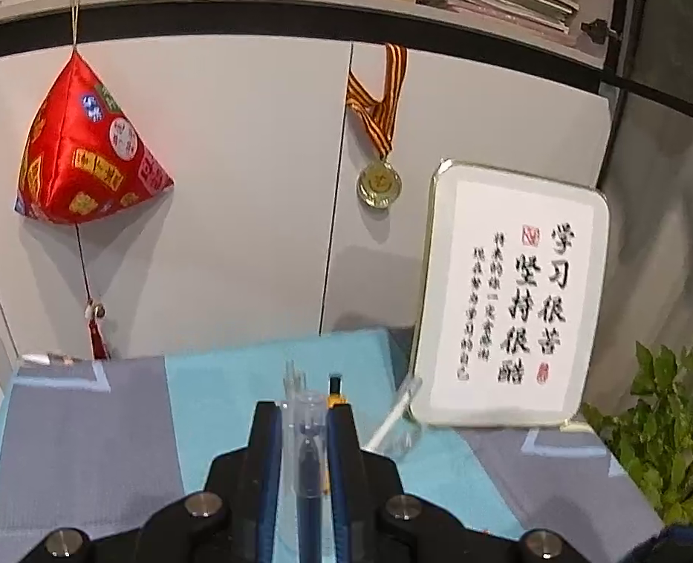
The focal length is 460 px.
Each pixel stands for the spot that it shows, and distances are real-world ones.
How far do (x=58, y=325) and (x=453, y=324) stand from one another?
573mm

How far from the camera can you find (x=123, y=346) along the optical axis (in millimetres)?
659

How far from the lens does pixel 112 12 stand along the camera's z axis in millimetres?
430

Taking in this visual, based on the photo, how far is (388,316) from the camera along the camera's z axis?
2.643 feet

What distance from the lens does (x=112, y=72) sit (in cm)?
45.3

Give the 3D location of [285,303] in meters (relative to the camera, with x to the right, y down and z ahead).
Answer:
(-0.096, 0.034, 0.717)

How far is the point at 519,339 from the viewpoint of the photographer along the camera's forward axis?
40.7 centimetres

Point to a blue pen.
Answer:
[310,531]

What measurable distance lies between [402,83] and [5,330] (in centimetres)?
70.2

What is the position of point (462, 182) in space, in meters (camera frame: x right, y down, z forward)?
(0.103, -0.087, 0.387)

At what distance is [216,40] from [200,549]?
552 mm

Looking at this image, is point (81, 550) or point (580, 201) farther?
point (580, 201)

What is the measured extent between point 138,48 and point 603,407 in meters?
1.08

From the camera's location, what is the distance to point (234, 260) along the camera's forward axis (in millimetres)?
648

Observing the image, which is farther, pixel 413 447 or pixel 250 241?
pixel 250 241

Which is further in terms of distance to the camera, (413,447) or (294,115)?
(294,115)

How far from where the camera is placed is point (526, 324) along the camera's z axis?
1.333 ft

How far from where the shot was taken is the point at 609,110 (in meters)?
0.72
